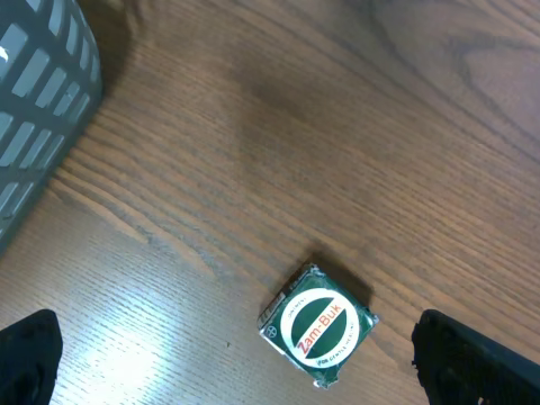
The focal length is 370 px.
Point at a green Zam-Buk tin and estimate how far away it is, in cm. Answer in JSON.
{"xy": [315, 324], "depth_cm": 26.1}
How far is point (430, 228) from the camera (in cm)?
29.2
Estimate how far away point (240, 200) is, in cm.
29.0
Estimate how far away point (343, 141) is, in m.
0.292
